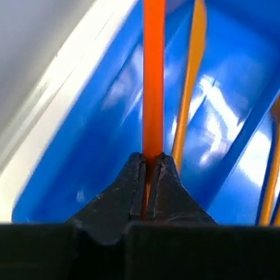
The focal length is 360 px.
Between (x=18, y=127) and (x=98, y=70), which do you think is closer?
(x=98, y=70)

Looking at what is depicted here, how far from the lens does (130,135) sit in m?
0.27

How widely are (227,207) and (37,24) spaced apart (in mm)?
194

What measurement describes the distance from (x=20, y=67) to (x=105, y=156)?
0.10 metres

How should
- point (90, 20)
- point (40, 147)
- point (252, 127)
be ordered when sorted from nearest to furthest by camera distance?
point (252, 127), point (40, 147), point (90, 20)

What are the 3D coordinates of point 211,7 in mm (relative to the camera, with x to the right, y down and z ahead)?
(54, -98, 262)

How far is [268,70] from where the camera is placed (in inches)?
10.17

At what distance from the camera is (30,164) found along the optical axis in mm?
279

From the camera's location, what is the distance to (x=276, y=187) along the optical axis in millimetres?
254

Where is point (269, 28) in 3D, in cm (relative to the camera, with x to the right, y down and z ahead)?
(9.1, -7.9, 24.6)

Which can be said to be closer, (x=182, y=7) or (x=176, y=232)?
(x=176, y=232)

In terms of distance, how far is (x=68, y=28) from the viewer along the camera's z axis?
0.30 m

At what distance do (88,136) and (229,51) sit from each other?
0.410 feet

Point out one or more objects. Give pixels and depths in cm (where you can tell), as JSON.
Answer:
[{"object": "orange knife", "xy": [196, 64], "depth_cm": 26.1}, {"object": "red-orange utensil", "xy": [155, 36]}]

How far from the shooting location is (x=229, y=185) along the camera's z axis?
258mm

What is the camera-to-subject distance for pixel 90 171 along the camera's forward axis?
267mm

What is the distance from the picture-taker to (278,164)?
0.25 metres

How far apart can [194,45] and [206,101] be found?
4.1cm
